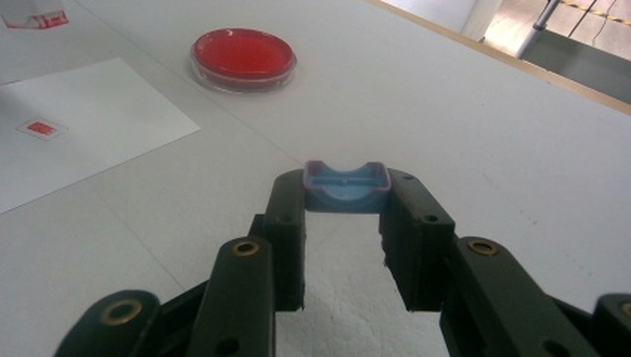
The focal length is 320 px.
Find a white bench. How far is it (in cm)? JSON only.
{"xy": [476, 127], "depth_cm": 25.4}
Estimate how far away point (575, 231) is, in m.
0.191
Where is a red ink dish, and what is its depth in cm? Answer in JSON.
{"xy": [243, 54], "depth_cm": 24.8}
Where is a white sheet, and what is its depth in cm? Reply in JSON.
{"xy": [82, 124], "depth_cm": 18.5}
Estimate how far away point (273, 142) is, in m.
0.202
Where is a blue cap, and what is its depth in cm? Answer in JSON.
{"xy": [344, 186], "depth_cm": 8.2}
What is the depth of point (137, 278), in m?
0.131
